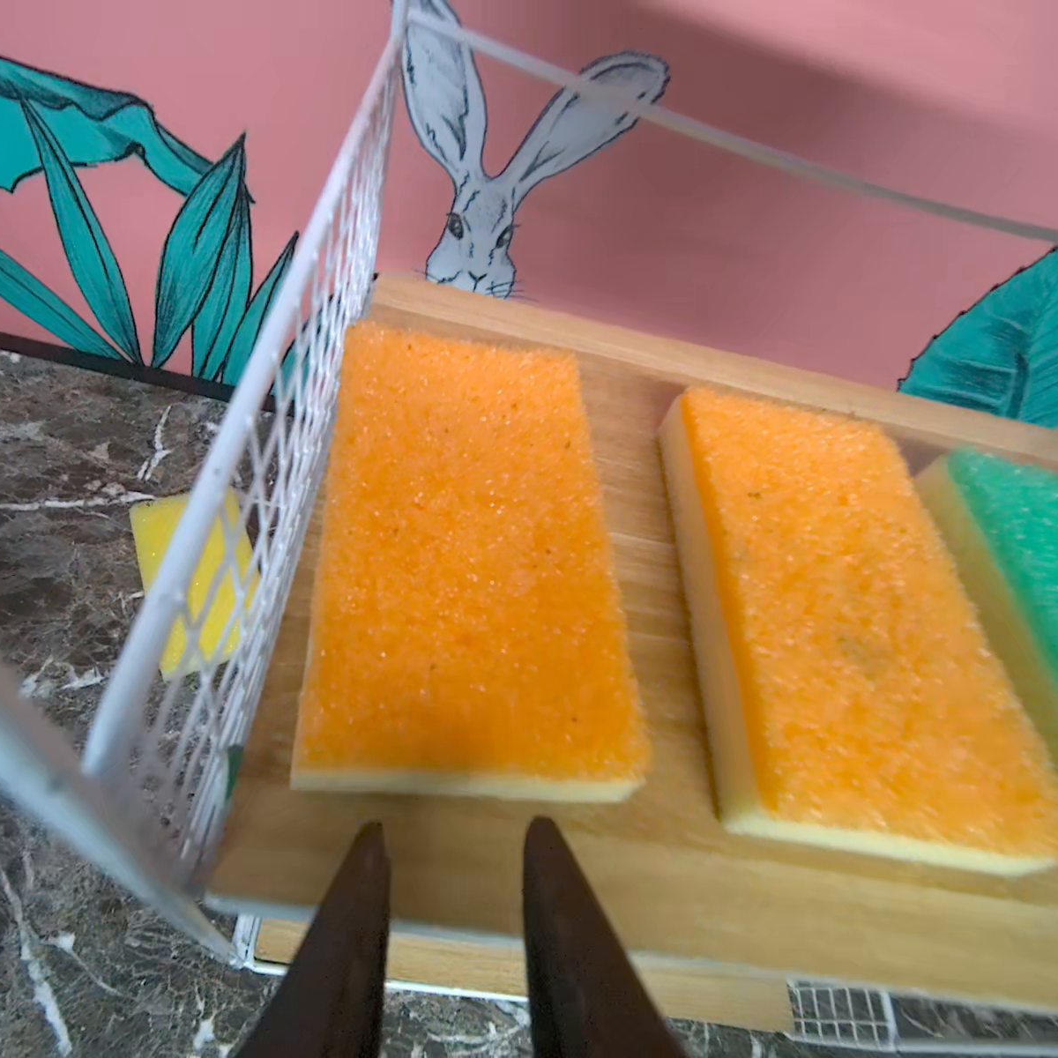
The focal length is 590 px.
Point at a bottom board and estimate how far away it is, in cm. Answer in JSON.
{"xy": [706, 894], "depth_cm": 12.1}
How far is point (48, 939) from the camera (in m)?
0.287
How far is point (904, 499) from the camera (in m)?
0.169
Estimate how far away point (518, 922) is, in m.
0.113
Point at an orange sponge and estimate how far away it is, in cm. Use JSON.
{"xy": [471, 689], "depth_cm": 11.8}
